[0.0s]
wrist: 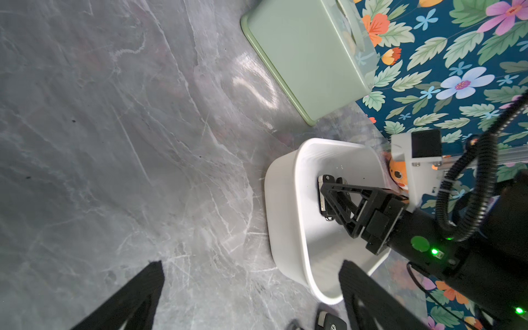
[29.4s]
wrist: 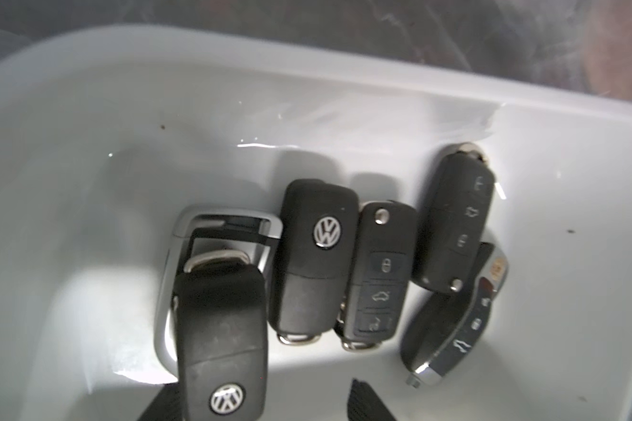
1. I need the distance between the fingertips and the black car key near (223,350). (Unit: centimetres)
2.4 centimeters
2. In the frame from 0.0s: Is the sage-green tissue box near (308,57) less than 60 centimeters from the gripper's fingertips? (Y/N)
Y
